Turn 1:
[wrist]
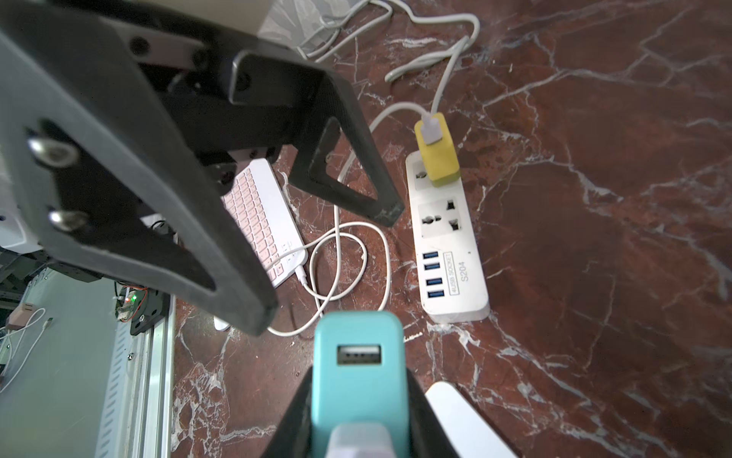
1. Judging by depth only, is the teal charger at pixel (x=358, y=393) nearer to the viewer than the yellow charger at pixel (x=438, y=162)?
yes
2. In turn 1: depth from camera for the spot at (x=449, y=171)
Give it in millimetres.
I'd say 224mm.
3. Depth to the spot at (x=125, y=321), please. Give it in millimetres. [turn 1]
Looks like 404mm.
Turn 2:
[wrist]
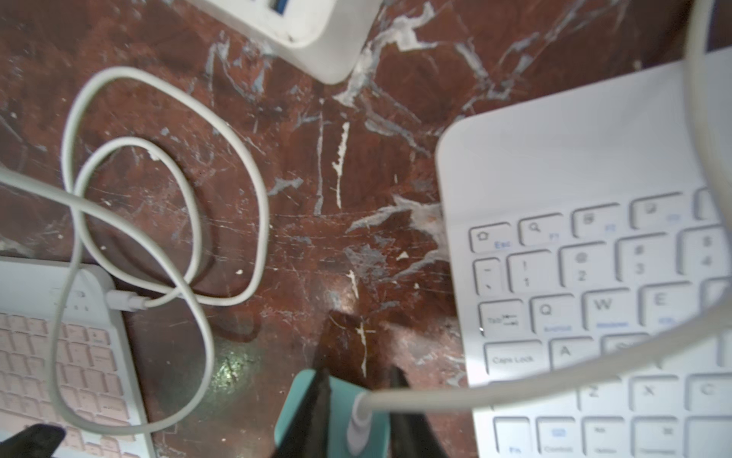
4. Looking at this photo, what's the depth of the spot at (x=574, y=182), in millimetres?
That's 88mm.
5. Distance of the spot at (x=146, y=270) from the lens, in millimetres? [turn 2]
Approximately 140mm.
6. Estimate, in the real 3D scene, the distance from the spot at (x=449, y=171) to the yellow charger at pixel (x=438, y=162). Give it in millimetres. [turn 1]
My estimate is 16mm.
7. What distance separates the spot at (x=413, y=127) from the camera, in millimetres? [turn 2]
It's roughly 97mm from the lens.
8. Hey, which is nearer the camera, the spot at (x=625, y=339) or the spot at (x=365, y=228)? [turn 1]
The spot at (x=625, y=339), I think.
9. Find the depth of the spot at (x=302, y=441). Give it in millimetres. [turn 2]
It's roughly 63mm from the lens.
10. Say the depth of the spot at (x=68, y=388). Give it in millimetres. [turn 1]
Looks like 415mm.
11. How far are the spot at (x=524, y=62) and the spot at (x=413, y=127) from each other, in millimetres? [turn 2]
The distance is about 40mm.
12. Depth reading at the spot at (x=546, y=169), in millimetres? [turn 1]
Looks like 237mm.
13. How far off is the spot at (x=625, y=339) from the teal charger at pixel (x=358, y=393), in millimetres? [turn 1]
Estimated: 204mm.
